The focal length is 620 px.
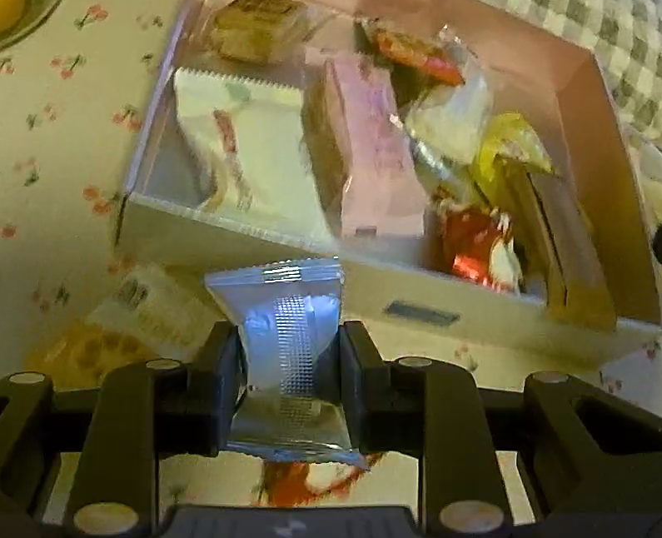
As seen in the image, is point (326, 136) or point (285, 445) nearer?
point (285, 445)

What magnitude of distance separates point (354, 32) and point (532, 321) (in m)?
0.20

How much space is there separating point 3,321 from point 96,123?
10.2cm

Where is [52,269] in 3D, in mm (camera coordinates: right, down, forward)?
(-109, 2, 227)

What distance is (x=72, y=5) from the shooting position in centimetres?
28.4

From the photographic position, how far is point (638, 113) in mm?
418

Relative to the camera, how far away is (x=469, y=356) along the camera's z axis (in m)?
0.28

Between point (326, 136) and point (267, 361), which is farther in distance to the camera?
point (326, 136)

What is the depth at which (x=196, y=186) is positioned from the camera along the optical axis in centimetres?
25.4

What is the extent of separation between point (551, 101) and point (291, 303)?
1.046ft

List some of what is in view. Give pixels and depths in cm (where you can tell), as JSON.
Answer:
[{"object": "yellow cracker packet", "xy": [118, 336], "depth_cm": 21.2}, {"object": "pink snack box", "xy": [583, 61], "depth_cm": 37.3}, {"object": "red packet", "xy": [301, 480], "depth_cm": 21.8}, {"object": "small silver snack packet", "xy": [283, 336]}]

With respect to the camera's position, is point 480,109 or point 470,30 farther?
point 470,30

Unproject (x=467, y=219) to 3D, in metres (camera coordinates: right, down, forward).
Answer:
(0.061, -0.021, 0.271)

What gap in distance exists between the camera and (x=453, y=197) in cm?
28.6

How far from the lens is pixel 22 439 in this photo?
0.247ft

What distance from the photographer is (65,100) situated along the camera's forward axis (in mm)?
260

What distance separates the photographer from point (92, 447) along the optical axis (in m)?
0.07

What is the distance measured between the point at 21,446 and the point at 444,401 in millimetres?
62
